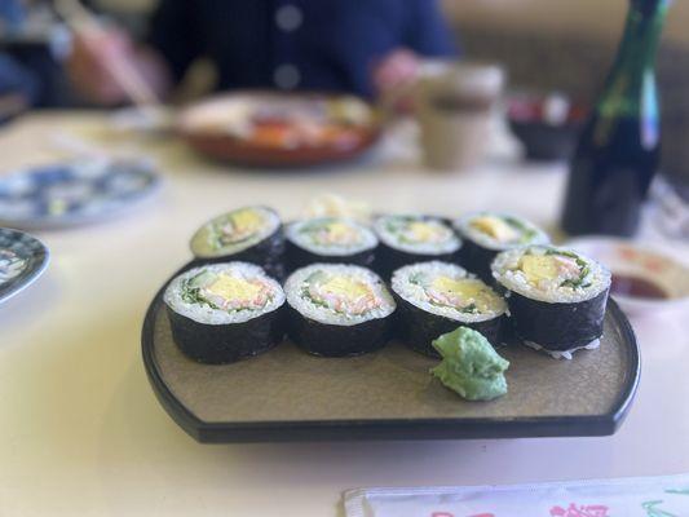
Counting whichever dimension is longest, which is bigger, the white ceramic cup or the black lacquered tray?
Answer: The black lacquered tray
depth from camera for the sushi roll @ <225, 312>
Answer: 19 inches
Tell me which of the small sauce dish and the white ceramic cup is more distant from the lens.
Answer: The white ceramic cup
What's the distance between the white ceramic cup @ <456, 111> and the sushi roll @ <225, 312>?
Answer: 14 inches
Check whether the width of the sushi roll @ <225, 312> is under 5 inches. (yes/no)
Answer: Yes
